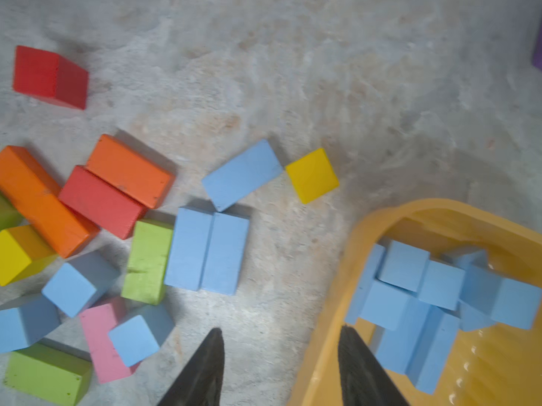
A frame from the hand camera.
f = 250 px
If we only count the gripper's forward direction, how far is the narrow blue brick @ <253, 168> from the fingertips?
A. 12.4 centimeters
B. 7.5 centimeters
A
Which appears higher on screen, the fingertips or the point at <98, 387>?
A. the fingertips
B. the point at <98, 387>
A
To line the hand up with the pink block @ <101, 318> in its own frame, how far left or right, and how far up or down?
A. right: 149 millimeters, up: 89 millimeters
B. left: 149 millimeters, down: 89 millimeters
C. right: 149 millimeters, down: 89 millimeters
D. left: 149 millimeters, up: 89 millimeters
B
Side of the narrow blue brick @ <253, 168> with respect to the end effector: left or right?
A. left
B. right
A
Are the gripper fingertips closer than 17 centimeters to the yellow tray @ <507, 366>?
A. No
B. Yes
A
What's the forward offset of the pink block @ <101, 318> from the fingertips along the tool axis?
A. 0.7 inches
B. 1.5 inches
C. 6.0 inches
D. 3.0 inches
D
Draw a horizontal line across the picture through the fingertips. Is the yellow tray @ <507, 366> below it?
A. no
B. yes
B
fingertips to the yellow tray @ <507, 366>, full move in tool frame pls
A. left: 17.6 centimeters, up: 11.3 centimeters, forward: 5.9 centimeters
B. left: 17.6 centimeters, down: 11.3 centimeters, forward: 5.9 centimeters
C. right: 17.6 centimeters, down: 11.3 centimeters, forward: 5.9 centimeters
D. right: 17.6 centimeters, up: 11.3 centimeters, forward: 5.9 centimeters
C
